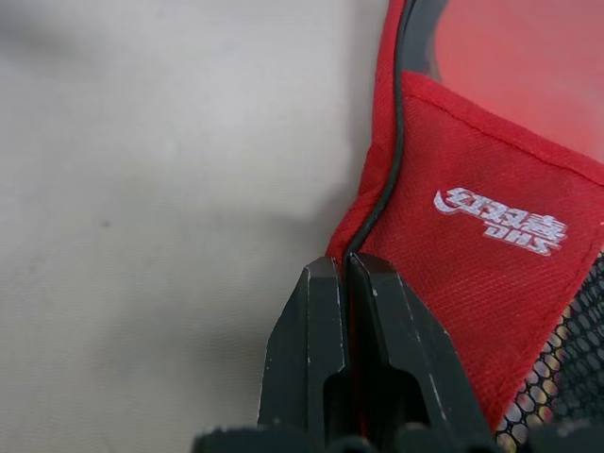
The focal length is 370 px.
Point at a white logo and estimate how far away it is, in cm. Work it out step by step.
Location: (538, 233)
Edge pixels: (434, 198), (561, 240)
Span in the image = sqrt((561 - 434)^2 + (240 - 198)^2) = 134 px
Physical span: about 3.8 cm
Depth = focal length * physical span / span in the image = 370 * 3.8 / 134 = 10.5 cm
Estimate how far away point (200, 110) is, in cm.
12.2
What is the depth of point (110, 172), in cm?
11.2
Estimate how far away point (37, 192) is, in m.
0.11
